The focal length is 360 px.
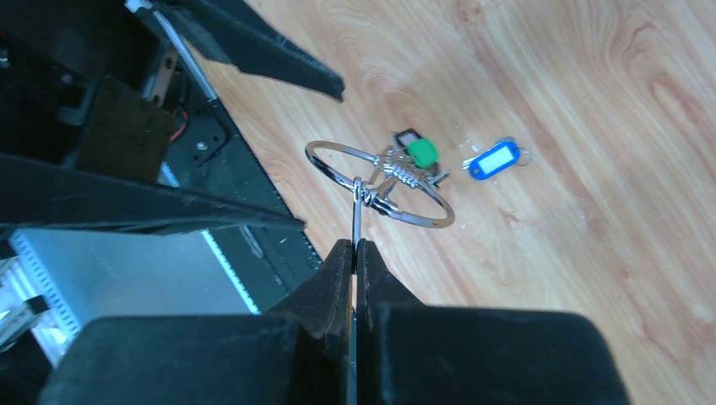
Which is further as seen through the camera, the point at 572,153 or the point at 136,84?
the point at 572,153

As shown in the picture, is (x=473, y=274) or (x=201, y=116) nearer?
(x=473, y=274)

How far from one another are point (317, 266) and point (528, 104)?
11.12 inches

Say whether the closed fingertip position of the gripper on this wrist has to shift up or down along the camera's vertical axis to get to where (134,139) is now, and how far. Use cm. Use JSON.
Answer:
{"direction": "up", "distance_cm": 4.4}

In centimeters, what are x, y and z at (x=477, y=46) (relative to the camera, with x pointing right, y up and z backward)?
(11.4, 14.2, -33.3)

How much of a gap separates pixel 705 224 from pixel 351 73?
342 millimetres

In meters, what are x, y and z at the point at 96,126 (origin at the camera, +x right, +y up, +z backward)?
(-0.095, 0.027, -0.132)

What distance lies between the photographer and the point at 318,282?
95 mm

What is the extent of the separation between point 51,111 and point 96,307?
1.941 ft

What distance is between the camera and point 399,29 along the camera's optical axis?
1.156 ft

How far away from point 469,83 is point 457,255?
171mm

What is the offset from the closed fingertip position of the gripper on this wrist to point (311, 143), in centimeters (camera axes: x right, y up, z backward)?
(-3.8, 7.7, -22.6)

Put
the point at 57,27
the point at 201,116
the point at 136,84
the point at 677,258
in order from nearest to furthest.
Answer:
the point at 57,27, the point at 136,84, the point at 677,258, the point at 201,116

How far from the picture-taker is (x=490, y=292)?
37.2cm

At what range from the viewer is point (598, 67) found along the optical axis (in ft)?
1.000

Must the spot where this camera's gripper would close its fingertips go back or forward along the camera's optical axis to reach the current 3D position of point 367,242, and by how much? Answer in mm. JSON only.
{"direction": "back", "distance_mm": 18}

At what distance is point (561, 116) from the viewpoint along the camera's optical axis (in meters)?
0.321

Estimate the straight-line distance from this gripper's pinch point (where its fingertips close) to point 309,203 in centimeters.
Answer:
27.8

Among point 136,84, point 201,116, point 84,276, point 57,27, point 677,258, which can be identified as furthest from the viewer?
point 84,276

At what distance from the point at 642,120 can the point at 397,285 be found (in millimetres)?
325

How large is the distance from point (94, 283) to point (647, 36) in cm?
75.8

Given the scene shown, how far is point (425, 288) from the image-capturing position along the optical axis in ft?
1.295

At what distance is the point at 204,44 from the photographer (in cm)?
15.8

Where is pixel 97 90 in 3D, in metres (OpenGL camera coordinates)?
(-0.093, 0.040, -0.130)

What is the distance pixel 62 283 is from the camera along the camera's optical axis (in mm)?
599

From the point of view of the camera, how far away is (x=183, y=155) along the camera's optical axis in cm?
46.0
